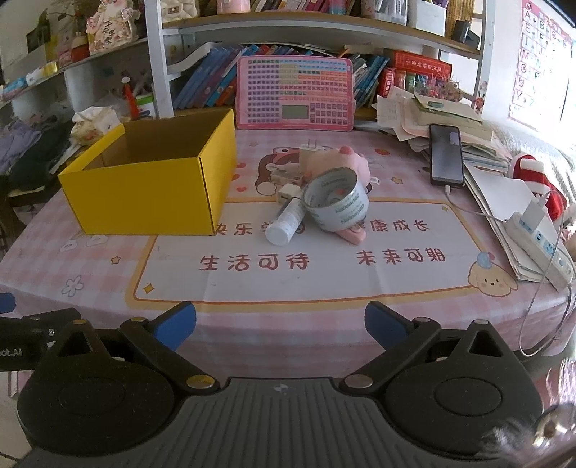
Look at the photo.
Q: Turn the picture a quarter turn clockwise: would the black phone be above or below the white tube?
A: Below.
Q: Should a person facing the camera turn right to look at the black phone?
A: No.
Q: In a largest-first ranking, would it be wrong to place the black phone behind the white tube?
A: Yes.
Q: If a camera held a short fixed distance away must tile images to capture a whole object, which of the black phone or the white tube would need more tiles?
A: The black phone.
